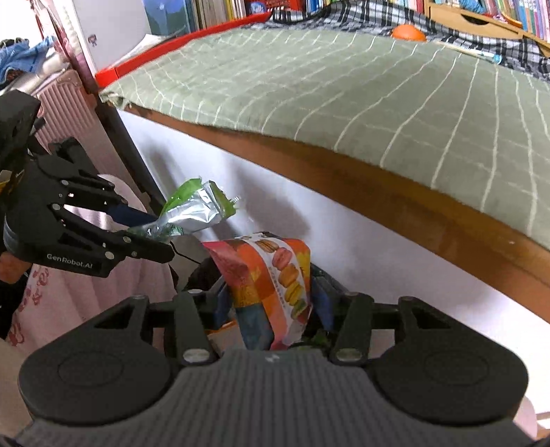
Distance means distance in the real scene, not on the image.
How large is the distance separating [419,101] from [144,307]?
0.693 feet

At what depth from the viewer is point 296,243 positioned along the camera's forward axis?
13.3 cm

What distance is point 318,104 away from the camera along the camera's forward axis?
0.173 m

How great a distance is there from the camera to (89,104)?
595 mm

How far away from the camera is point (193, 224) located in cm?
20.6

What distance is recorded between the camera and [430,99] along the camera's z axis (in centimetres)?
16.2

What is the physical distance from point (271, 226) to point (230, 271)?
0.272 metres

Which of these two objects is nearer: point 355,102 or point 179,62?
point 355,102

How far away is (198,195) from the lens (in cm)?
20.5

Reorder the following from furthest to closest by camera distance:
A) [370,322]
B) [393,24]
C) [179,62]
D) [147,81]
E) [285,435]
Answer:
[393,24] > [179,62] > [147,81] > [370,322] > [285,435]

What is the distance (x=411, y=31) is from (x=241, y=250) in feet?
1.583

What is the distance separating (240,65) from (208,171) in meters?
0.192

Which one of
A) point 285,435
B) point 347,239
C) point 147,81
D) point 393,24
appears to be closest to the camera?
point 285,435

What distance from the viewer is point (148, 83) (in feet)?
1.149

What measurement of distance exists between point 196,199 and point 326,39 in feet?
1.043

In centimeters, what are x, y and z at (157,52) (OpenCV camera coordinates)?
(-27.4, -39.8, 46.6)

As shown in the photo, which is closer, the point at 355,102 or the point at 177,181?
the point at 355,102

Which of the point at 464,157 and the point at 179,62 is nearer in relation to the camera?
the point at 464,157

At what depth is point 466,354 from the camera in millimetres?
47

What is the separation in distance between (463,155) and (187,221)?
20.3cm

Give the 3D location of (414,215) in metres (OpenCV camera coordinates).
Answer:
(0.090, -0.005, 0.152)

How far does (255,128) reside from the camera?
0.593 feet

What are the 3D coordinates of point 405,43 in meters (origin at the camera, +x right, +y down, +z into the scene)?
(0.194, -0.263, 0.282)
